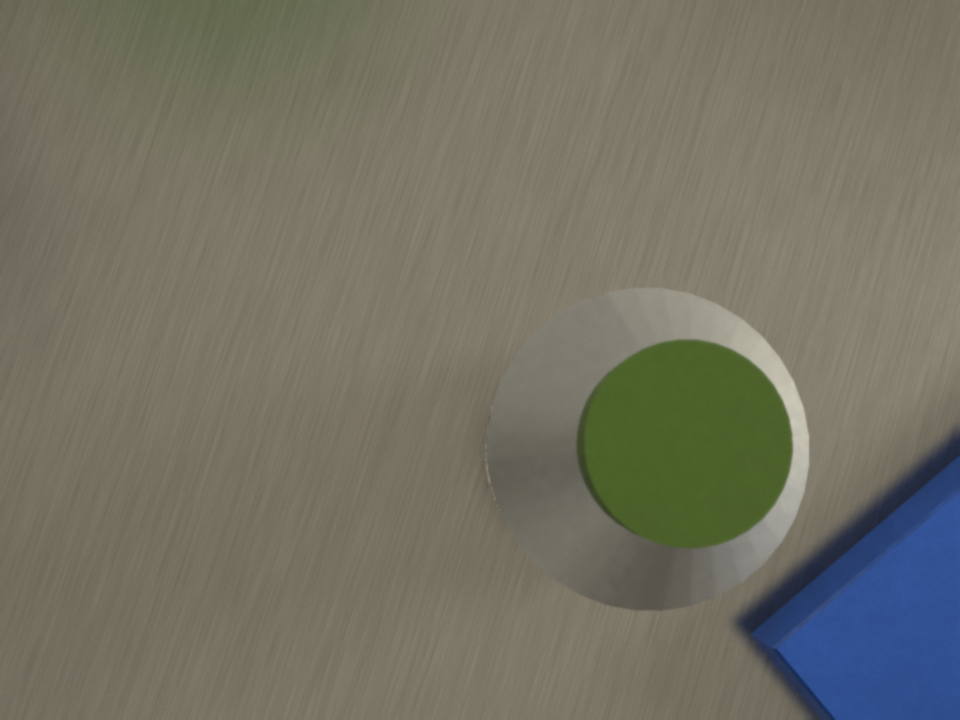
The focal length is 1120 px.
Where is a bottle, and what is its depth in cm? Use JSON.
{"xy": [647, 449], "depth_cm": 16.0}
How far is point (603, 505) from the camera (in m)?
0.163
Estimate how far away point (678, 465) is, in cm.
16.0
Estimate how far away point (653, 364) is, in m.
0.161
